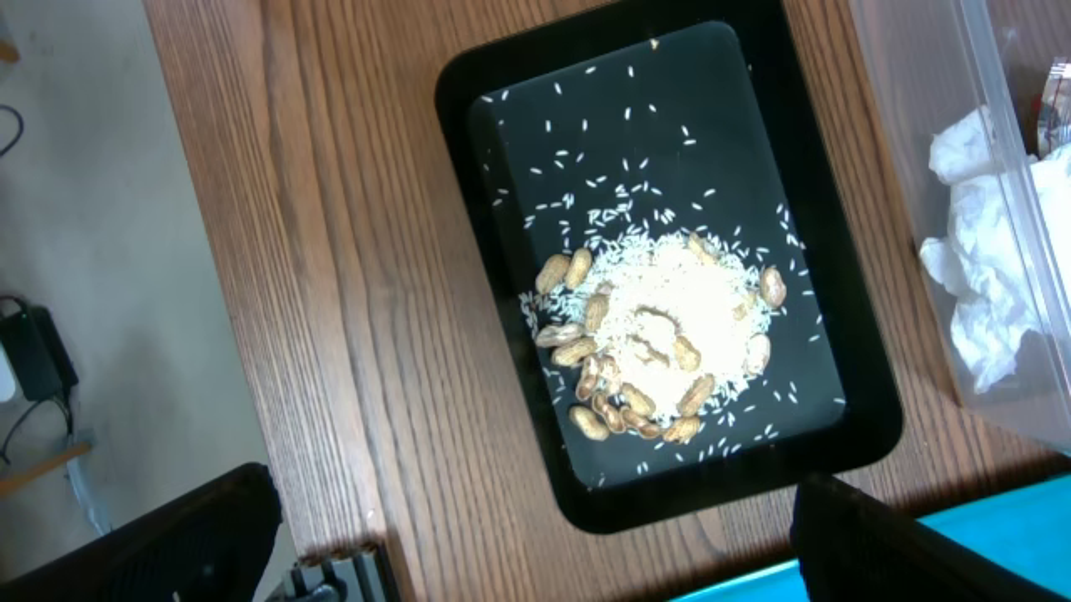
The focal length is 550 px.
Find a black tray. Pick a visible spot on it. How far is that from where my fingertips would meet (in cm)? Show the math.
Where the fingertips would meet: at (531, 495), depth ≈ 9.5 cm
Black tray: at (720, 77), depth ≈ 31.7 cm
Forward = object depth - fingertip depth = 31.7 - 9.5 = 22.2 cm
Right of the fingertips ≈ 10.8 cm
Down from the fingertips ≈ -16.6 cm
Straight-line distance = √(forward² + right² + down²) = √(22.2² + 10.8² + (-16.6)²) = 29.7 cm
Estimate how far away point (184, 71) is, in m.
0.34
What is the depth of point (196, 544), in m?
0.07
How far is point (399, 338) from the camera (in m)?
0.34
